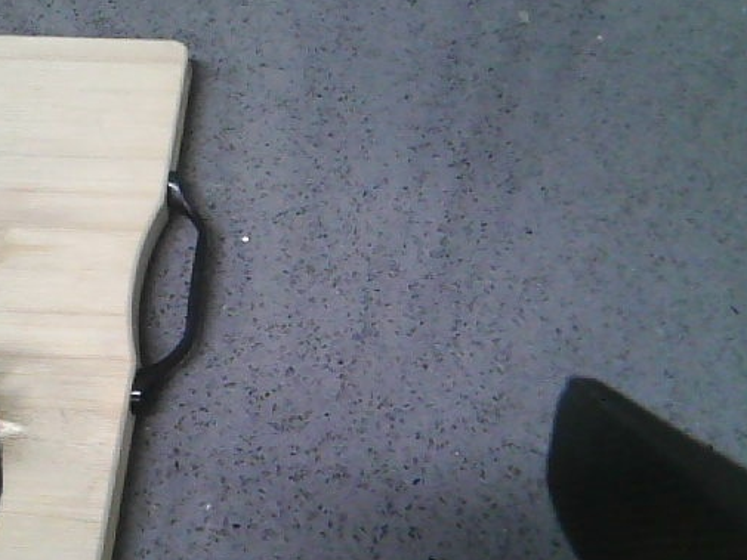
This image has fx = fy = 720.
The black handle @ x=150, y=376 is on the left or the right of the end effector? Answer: I'm going with left.
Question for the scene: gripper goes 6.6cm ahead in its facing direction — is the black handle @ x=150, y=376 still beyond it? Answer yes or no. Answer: yes
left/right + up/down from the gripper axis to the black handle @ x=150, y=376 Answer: It's 5.1cm left and 7.9cm down in the gripper's frame.
